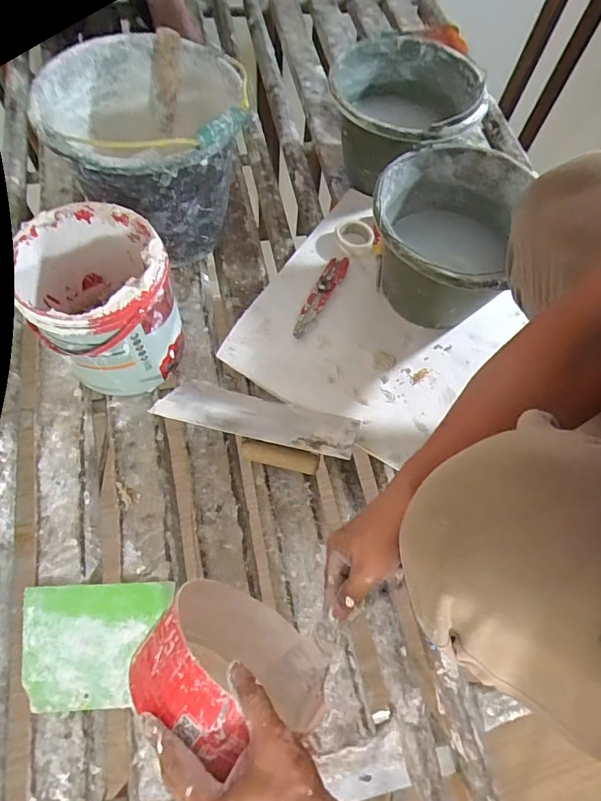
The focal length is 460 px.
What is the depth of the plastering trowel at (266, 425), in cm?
63.5
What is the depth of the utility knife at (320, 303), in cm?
72.6
